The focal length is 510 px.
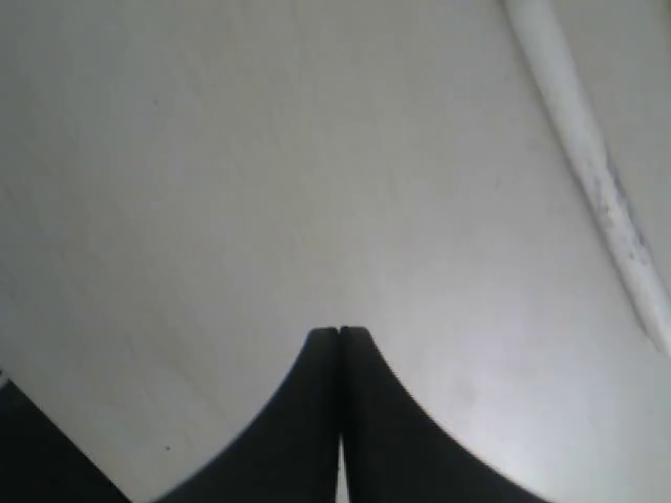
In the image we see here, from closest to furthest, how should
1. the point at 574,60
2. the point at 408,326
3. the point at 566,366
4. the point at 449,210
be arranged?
the point at 574,60 < the point at 449,210 < the point at 408,326 < the point at 566,366

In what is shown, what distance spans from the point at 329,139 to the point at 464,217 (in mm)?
68

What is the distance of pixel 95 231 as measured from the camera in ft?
0.684

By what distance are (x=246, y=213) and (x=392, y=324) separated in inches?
3.48

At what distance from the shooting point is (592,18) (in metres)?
0.184

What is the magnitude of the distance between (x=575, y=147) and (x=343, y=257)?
0.103m

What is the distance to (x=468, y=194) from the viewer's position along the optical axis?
0.704 ft

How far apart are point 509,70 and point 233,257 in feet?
0.431

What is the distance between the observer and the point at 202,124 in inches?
7.51

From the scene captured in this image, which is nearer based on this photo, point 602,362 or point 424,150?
point 424,150

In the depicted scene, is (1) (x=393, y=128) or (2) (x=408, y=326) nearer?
(1) (x=393, y=128)

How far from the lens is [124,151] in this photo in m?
0.193

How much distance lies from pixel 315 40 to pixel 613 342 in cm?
20.8

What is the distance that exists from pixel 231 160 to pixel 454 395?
16.8cm

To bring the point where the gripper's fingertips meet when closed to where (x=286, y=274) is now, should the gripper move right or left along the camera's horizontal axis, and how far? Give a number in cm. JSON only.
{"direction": "left", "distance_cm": 2.2}

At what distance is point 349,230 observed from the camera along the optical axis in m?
0.218

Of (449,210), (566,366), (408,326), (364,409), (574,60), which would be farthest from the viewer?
(566,366)

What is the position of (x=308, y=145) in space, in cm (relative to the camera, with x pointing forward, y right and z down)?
(19.8, -0.9, -3.2)

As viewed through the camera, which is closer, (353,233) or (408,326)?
(353,233)

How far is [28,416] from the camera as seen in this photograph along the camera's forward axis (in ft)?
0.828

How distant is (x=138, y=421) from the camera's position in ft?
0.852

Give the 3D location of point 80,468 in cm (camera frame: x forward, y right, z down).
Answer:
(27.2, -13.2, 12.6)

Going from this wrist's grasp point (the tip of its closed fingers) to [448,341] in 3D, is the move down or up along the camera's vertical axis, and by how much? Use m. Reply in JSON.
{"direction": "down", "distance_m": 0.023}

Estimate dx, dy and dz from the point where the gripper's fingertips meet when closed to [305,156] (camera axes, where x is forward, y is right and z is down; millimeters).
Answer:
(81, -12, -60)

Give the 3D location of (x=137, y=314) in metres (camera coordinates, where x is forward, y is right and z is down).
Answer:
(0.230, -0.086, 0.038)

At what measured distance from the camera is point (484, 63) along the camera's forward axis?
0.619 ft

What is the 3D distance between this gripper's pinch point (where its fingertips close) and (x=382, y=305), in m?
0.121
